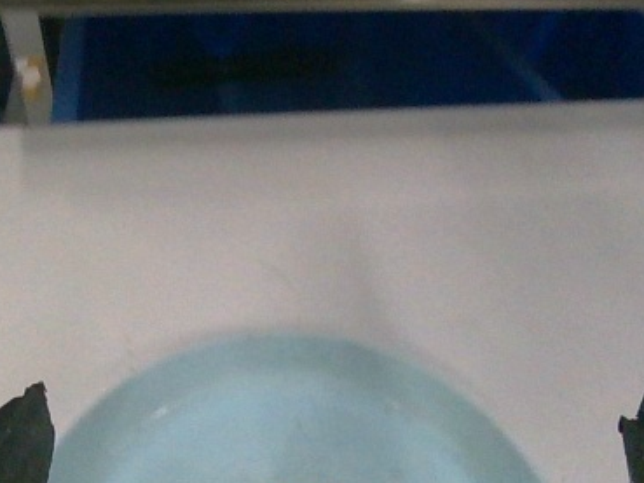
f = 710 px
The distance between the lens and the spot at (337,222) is 33.1 cm.
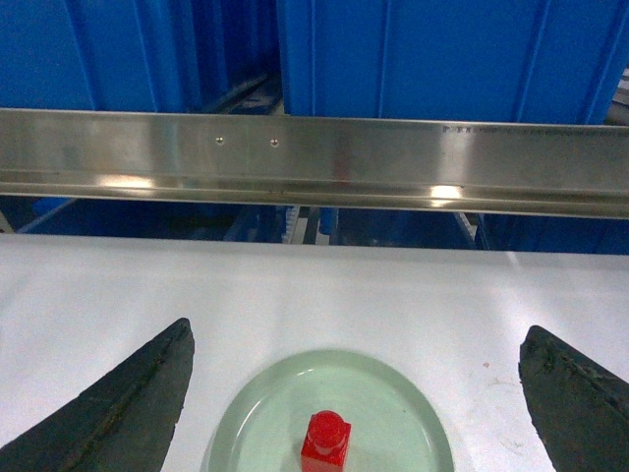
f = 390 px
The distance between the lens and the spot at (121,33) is 35.4 cm.
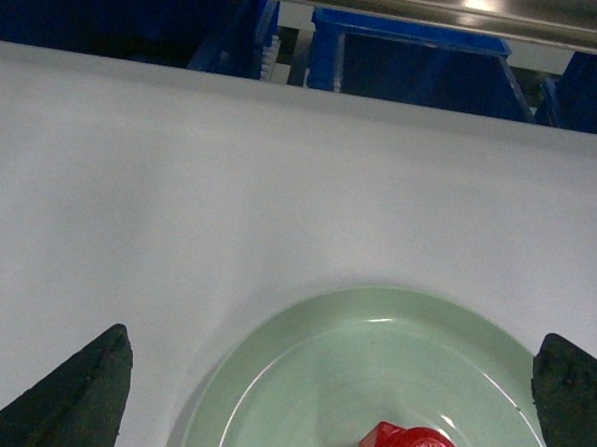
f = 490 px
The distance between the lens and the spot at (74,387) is 7.7 cm.
